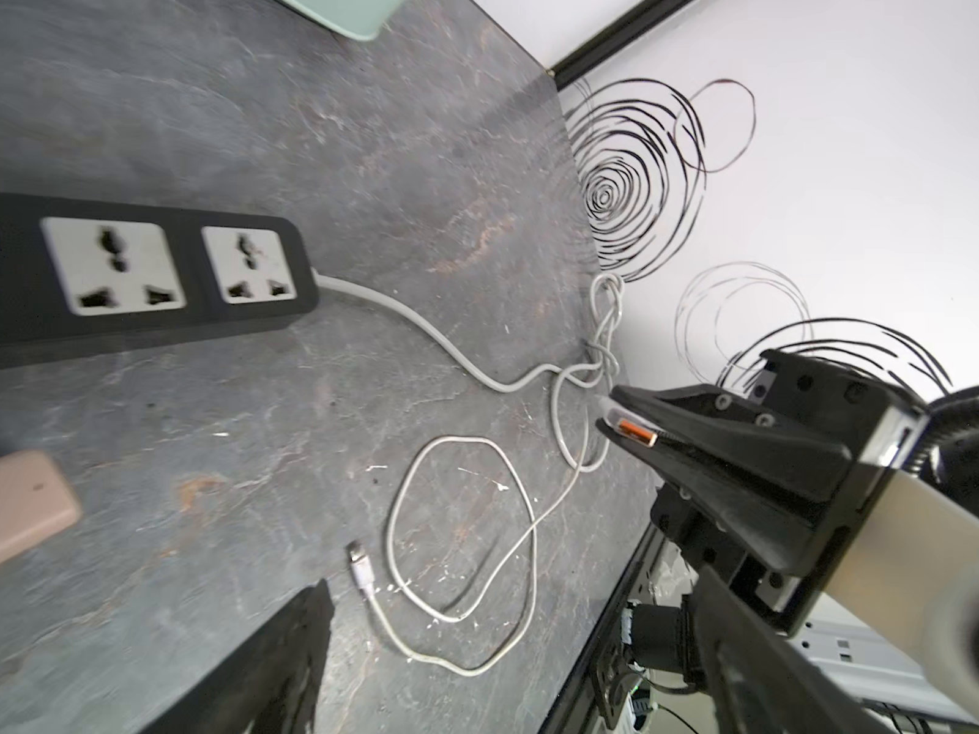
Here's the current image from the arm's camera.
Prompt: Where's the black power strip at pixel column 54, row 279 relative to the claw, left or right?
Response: Left.

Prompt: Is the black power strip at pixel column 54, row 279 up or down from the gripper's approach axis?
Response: It's up.

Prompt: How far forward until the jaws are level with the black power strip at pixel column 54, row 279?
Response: 3.1 inches or so.

